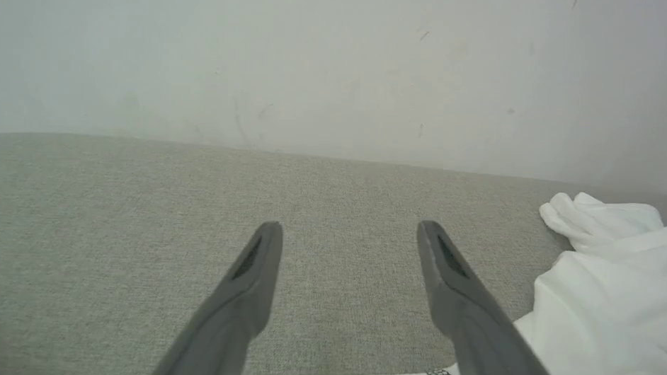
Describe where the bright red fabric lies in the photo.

The fabric is white, at the right.

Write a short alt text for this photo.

Two dark gripper fingers reach over a grey textured surface with crumpled white fabric at the right and a pale wall behind.

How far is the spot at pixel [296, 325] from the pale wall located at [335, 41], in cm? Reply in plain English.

The distance is about 36.9 centimetres.

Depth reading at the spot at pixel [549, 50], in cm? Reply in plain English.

44.3 centimetres or so.

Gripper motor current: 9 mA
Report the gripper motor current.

9 mA

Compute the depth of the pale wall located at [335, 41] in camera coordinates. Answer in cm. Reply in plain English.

44.8 centimetres, roughly.

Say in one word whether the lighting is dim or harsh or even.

Dim

